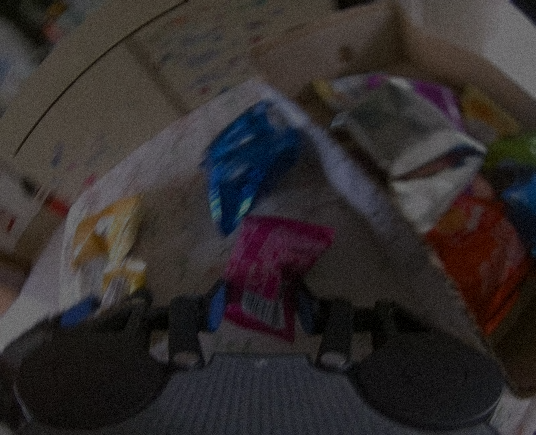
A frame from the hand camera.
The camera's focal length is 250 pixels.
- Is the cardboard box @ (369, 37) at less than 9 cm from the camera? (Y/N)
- N
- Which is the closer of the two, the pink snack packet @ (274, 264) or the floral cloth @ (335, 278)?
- the pink snack packet
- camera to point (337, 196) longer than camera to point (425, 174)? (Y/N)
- Y
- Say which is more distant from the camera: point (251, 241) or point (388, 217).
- point (251, 241)
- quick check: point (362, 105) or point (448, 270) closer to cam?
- point (448, 270)
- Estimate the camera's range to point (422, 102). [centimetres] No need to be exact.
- 11 cm
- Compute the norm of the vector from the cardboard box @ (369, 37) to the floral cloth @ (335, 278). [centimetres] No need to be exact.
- 24 cm
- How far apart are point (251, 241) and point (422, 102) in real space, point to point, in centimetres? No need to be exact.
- 13 cm
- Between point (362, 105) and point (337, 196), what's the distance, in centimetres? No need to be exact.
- 7 cm
